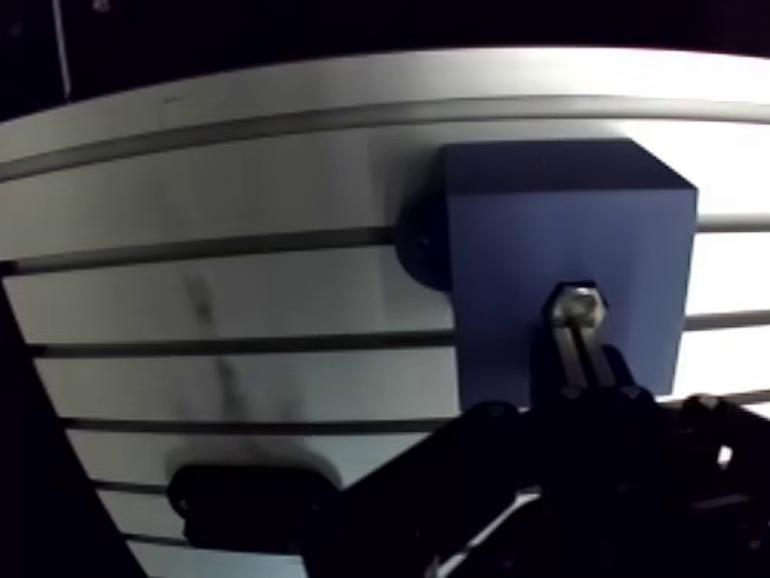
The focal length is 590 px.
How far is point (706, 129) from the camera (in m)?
0.223
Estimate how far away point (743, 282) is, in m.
0.255
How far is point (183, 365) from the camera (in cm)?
26.6
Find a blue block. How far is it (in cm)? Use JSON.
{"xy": [574, 211], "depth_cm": 16.5}
